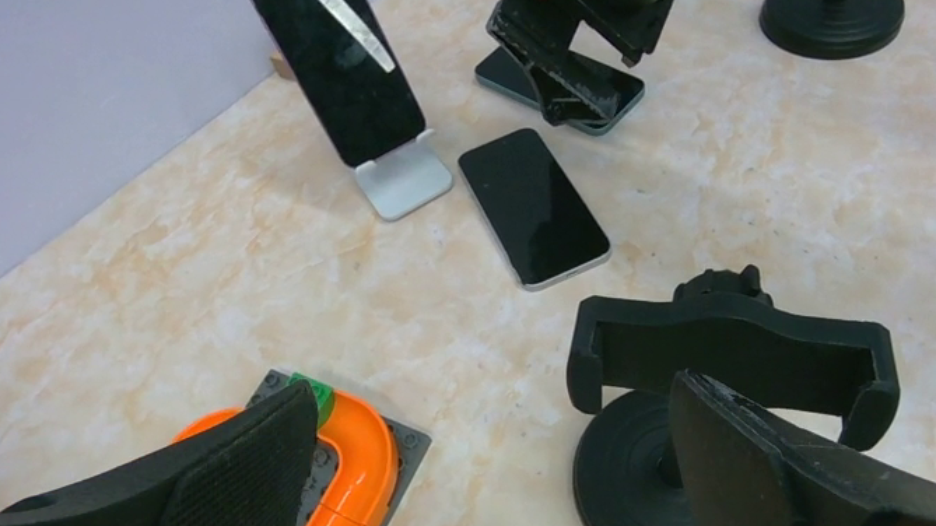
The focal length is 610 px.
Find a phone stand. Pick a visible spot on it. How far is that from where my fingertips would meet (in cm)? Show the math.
Where the fingertips would meet: pixel (500, 390), depth ≈ 14.9 cm
Phone stand: pixel (406, 178), depth ≈ 49.4 cm
Ahead = object depth - fingertip depth = 49.4 - 14.9 = 34.5 cm
Right of the fingertips ≈ -7.7 cm
Down from the fingertips ≈ -12.9 cm
Straight-line distance = √(ahead² + right² + down²) = √(34.5² + (-7.7)² + (-12.9)²) = 37.6 cm
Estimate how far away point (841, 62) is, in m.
0.498
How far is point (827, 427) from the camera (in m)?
0.346
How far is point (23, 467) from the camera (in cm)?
41.6
